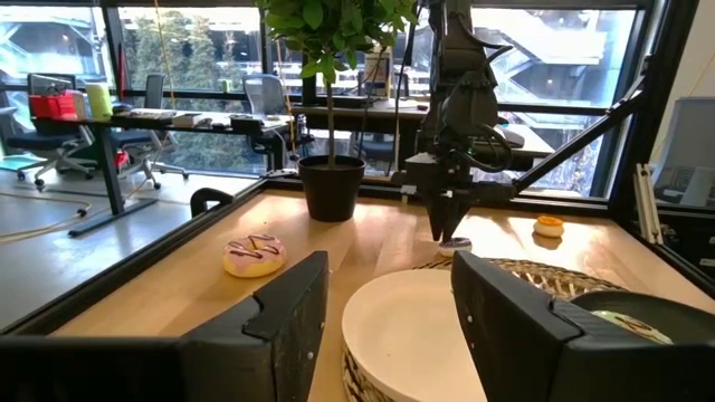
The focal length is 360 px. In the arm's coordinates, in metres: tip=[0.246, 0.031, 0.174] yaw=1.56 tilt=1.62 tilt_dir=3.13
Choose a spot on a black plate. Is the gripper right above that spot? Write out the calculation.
Black plate: pixel (684, 323)
Going straight down, the gripper lands: below the picture
Error right in the picture ≈ 0.303 m
Error up in the picture ≈ 0.194 m
Picture right, in the arm's axes = (cos(yaw), sin(yaw)) = (cos(1.56), sin(1.56)) = (0.011, 1.000)
Picture up, in the arm's axes = (-sin(yaw), cos(yaw)) = (-1.000, 0.011)
Move = error right * picture right + error up * picture up = 0.303 * (0.011, 1.000) + 0.194 * (-1.000, 0.011) = (-0.191, 0.305) m
Goal = tip + move = (0.246, 0.031) + (-0.191, 0.305) = (0.055, 0.336) m
Length of the move = sqrt((-0.191)^2 + 0.305^2) = 0.360 m
Lined up (within 0.02 m)? 0.360 >= 0.02, so no
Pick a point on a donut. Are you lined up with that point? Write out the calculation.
Donut: pixel (254, 252)
Going straight down, the gripper lands: below the picture
Error right in the picture ≈ -0.134 m
Error up in the picture ≈ 0.302 m
Picture right, in the arm's axes = (cos(yaw), sin(yaw)) = (cos(1.56), sin(1.56)) = (0.011, 1.000)
Picture up, in the arm's axes = (-sin(yaw), cos(yaw)) = (-1.000, 0.011)
Move = error right * picture right + error up * picture up = -0.134 * (0.011, 1.000) + 0.302 * (-1.000, 0.011) = (-0.303, -0.131) m
Goal = tip + move = (0.246, 0.031) + (-0.303, -0.131) = (-0.057, -0.100) m
Length of the move = sqrt((-0.303)^2 + (-0.131)^2) = 0.330 m
Lined up (within 0.02 m)? 0.330 >= 0.02, so no
